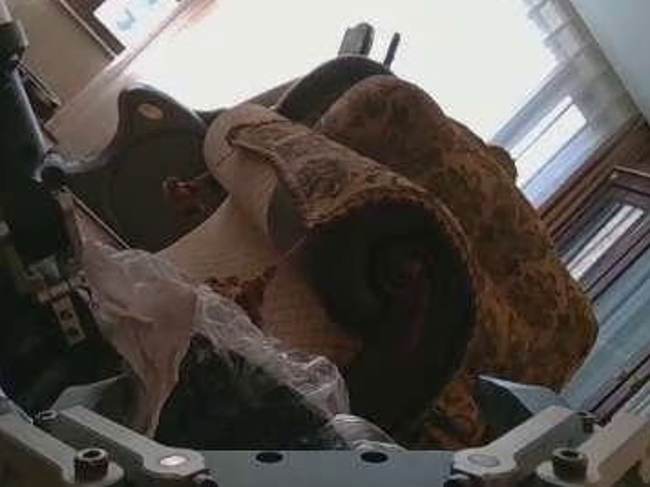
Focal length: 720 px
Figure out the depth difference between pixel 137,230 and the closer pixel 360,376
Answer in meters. Roughly 1.52 meters.
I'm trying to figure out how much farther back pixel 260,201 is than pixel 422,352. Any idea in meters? Roughly 0.18 meters.
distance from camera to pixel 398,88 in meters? Roughly 1.57 meters.
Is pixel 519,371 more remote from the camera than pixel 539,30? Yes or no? No.
